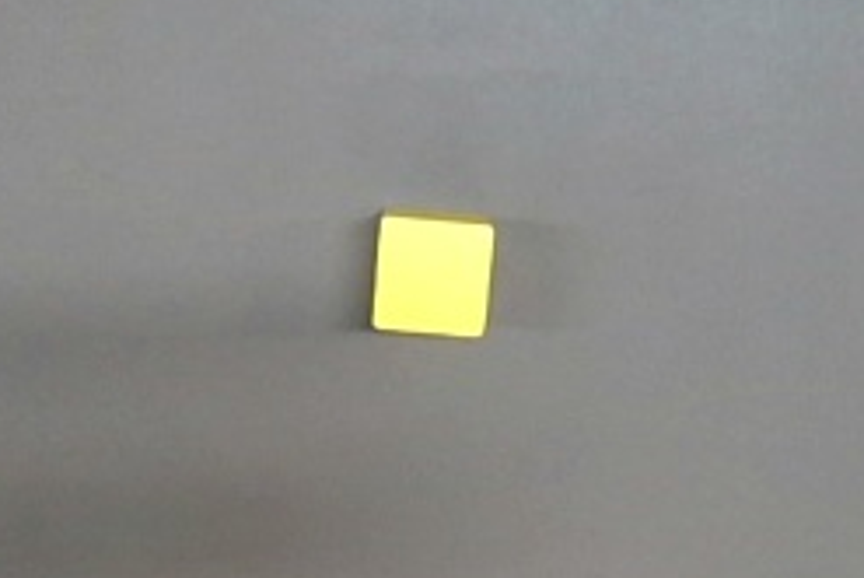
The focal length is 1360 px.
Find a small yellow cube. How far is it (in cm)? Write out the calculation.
Location: (435, 257)
Endpoints: (429, 335), (437, 217)
Apparent size = √((437 − 429)² + (335 − 217)²) = 118 px
Real size ≈ 5.1 cm
Depth = focal length × real size / apparent size = 1360 × 5.1 / 118 = 58.8 cm
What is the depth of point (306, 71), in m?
0.620
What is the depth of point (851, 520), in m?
0.652
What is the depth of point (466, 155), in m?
0.625
